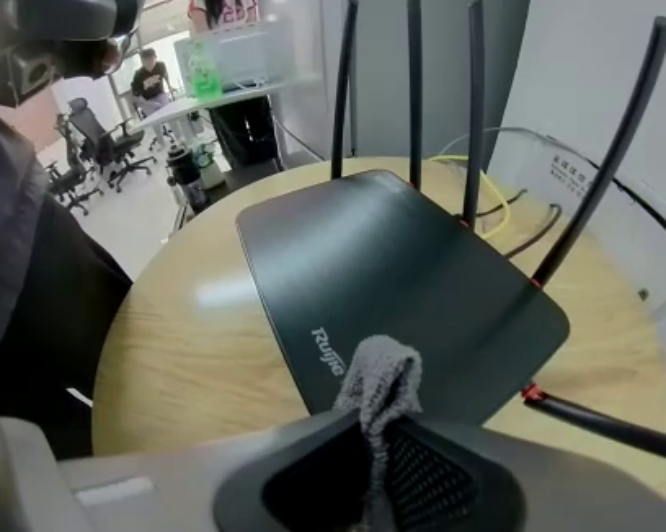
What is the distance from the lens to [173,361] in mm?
181

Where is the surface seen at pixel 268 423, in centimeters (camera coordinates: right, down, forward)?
(-4.5, 10.1, 14.2)

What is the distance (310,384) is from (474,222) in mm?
192

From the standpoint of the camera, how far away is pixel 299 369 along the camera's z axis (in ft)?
0.405

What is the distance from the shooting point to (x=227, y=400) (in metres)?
0.156

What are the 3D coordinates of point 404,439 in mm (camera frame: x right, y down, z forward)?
(24, 64, 74)

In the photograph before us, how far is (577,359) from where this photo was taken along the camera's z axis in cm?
13.5

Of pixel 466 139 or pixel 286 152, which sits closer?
pixel 466 139

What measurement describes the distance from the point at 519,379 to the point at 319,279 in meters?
0.136

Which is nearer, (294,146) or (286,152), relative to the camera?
(294,146)

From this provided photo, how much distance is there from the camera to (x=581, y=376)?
12.5 centimetres

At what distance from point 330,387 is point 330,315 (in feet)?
0.141

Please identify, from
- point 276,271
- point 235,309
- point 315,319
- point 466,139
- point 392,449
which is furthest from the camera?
point 466,139

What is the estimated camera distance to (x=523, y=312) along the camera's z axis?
5.02 inches

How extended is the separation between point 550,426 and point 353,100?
0.516 m

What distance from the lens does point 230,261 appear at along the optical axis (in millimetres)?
254

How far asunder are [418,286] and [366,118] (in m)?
0.408

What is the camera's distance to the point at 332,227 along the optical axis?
202 mm

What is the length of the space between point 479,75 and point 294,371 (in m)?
0.239

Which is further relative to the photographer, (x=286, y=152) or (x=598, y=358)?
(x=286, y=152)

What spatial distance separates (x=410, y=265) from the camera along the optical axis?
165mm

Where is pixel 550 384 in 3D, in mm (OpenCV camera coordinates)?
(162, 87, 129)

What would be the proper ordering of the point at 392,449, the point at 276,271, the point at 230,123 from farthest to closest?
the point at 230,123 > the point at 276,271 > the point at 392,449
